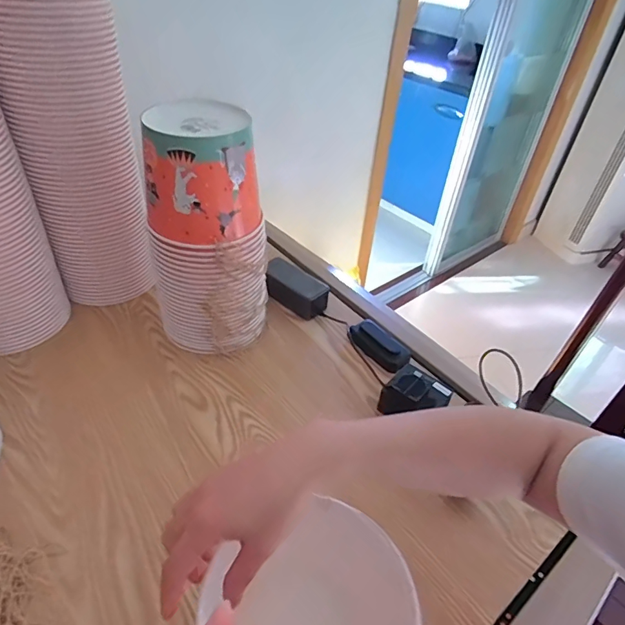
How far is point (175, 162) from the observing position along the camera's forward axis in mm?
513

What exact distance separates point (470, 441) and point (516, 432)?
0.040m

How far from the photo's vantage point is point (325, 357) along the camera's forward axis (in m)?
0.711

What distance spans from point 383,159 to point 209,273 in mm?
1012

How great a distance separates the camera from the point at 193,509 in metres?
0.302

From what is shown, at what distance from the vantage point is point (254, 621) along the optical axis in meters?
0.417

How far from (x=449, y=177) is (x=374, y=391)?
5.795ft

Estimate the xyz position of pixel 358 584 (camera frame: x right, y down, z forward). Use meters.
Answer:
(0.044, 0.264, 0.440)

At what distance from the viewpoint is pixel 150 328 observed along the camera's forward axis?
71.3 centimetres

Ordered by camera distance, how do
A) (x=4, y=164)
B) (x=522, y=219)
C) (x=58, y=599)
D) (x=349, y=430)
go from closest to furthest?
1. (x=349, y=430)
2. (x=58, y=599)
3. (x=4, y=164)
4. (x=522, y=219)

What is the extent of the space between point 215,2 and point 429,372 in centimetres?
146.3

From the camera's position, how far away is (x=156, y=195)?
0.553m

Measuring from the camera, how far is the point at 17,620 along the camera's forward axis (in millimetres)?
415

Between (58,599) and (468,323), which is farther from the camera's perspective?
(468,323)

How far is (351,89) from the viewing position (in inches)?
54.28

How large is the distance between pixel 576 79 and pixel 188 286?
92.28 inches

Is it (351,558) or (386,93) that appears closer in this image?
(351,558)

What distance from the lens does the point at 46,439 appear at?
0.565 m

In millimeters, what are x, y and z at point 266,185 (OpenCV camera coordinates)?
(-149, -409, 1456)

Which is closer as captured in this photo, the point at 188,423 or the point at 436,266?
the point at 188,423

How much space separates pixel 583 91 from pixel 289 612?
8.401 feet

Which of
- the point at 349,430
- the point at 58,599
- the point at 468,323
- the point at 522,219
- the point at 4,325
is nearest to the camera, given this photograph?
the point at 349,430

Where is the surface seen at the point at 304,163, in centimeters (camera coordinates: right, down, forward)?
(-2.6, -48.4, 146.4)
